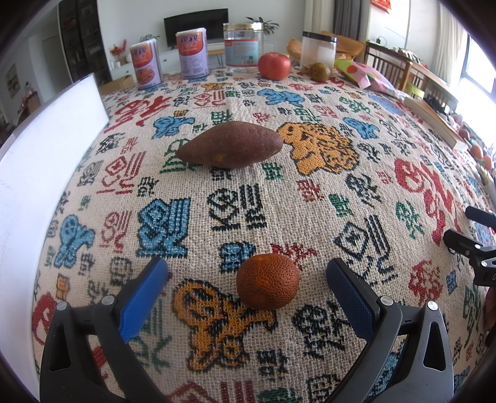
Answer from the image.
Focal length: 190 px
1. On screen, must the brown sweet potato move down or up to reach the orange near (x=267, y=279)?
down
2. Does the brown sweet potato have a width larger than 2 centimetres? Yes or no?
yes
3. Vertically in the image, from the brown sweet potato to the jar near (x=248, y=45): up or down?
up
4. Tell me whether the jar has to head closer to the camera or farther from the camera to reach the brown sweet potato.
closer
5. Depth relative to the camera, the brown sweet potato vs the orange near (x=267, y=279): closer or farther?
farther
